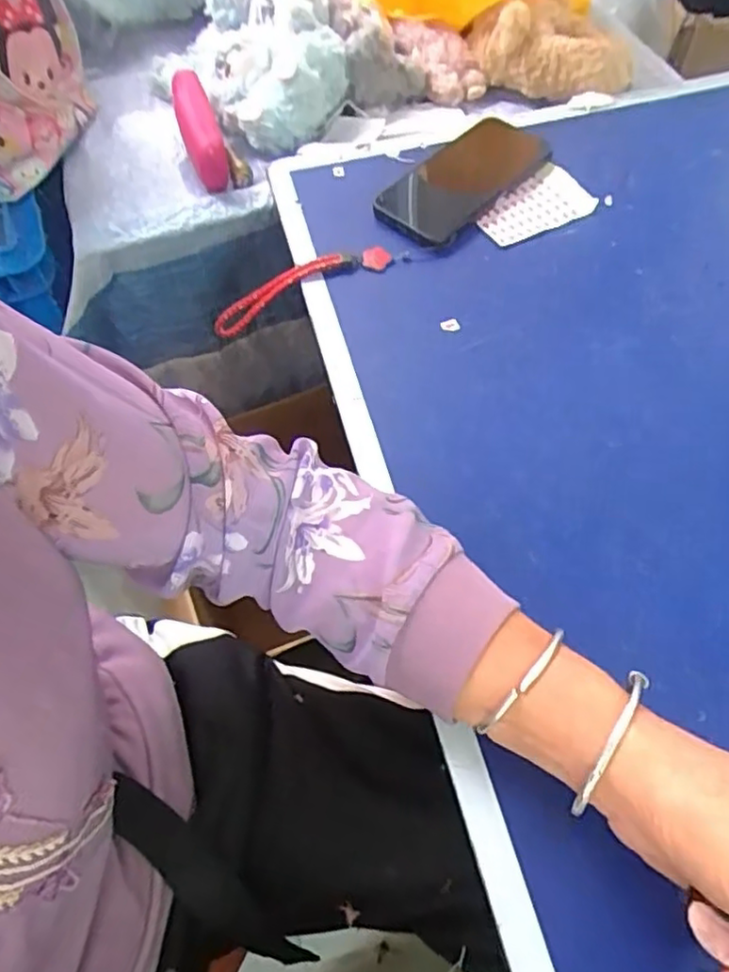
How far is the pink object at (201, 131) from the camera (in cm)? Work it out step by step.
Opposite edges: (179, 69), (222, 192)
Actual span: about 12.4 cm
Span in pixels = sqrt((222 - 179)^2 + (192 - 69)^2) = 130 px
Focal length: about 640 px
Depth = focal length * actual span / span in pixels = 640 * 12.4 / 130 = 61.0 cm
